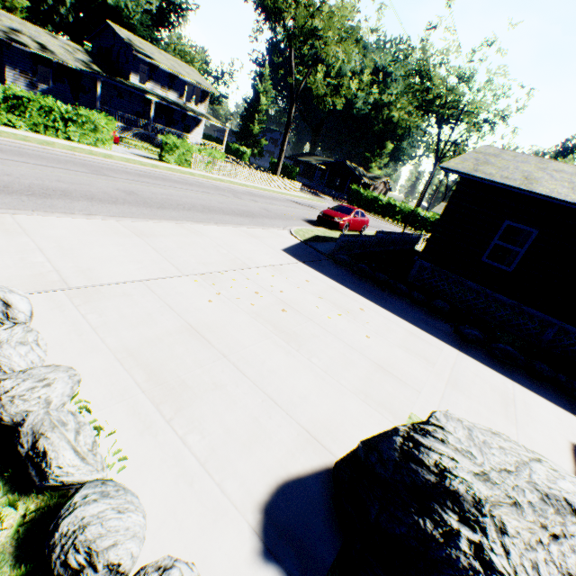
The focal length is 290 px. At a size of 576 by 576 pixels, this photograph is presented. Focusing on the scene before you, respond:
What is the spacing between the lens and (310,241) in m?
13.1

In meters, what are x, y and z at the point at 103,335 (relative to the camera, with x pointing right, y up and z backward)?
(-2.54, -0.65, -3.97)

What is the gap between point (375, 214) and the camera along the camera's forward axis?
158ft

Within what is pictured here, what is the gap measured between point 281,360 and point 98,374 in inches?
99.3

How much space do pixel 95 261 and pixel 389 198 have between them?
146ft

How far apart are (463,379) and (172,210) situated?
10.4 m

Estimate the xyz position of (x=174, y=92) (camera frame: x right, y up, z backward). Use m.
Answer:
(-13.91, 23.92, -35.19)

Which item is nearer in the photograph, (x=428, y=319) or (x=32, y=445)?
(x=32, y=445)

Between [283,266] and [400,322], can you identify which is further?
[283,266]

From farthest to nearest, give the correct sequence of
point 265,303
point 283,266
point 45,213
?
1. point 283,266
2. point 45,213
3. point 265,303

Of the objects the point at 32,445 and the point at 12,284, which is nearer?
the point at 32,445

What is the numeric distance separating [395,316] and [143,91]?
34455 mm

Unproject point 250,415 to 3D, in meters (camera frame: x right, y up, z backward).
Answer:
(-0.46, -1.58, -3.57)

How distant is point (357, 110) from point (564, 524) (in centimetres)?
7629

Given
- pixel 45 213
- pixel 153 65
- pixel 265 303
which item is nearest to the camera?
pixel 265 303

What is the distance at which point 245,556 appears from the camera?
2.32m

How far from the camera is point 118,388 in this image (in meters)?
3.31

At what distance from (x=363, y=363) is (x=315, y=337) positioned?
3.38 feet

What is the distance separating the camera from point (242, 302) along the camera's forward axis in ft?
19.9

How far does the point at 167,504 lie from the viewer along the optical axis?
2463 mm

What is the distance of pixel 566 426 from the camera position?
583 centimetres

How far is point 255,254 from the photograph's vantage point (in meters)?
9.12

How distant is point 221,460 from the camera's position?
295cm
